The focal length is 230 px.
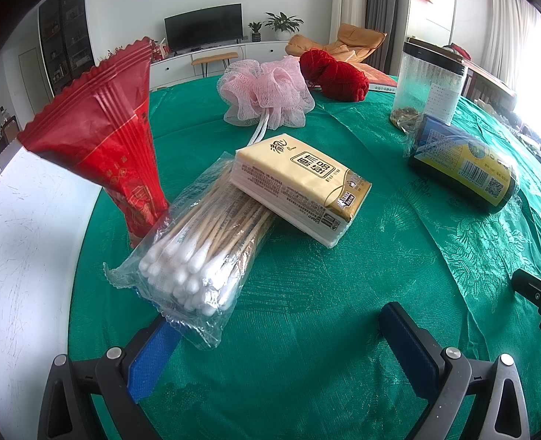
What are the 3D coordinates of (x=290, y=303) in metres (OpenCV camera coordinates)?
(0.010, 0.043, 0.111)

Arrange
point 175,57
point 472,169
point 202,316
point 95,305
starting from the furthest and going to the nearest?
point 175,57 > point 472,169 > point 95,305 > point 202,316

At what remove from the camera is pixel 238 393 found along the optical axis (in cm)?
8.2

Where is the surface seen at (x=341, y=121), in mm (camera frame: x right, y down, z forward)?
(81, -118, 242)

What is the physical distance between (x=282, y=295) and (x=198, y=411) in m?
0.075

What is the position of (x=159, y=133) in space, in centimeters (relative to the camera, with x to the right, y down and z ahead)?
(-14.0, -11.1, 24.9)

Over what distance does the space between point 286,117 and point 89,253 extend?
21.5 centimetres

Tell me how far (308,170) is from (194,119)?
0.690ft

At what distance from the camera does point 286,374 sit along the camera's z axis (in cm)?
8.7

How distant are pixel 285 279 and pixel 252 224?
1.36 inches

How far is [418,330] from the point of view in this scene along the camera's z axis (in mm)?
71

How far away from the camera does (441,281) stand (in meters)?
0.110

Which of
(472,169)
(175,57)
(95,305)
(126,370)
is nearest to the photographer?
(126,370)

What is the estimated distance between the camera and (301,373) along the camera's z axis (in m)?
0.087

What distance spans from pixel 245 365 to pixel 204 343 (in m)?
0.022

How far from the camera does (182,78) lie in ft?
6.872

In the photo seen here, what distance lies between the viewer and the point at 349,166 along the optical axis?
18.4cm

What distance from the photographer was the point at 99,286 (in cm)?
11.8

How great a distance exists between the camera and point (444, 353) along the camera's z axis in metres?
0.054

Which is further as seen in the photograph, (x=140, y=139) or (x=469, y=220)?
(x=469, y=220)

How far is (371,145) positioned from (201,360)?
0.229 meters

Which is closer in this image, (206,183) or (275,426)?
(275,426)

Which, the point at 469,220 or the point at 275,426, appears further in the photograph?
the point at 469,220
